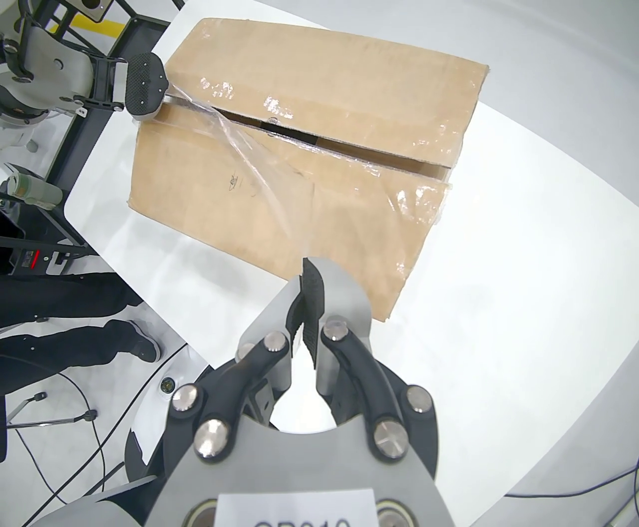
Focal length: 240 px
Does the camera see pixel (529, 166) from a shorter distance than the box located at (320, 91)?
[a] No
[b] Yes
a
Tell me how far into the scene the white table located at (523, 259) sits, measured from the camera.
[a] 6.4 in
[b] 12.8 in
b
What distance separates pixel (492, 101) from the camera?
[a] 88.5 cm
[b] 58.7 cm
a
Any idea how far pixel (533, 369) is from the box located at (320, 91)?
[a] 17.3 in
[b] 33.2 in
a
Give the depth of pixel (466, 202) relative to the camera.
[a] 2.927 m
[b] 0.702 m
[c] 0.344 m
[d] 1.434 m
c
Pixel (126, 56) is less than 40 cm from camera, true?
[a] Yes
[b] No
b
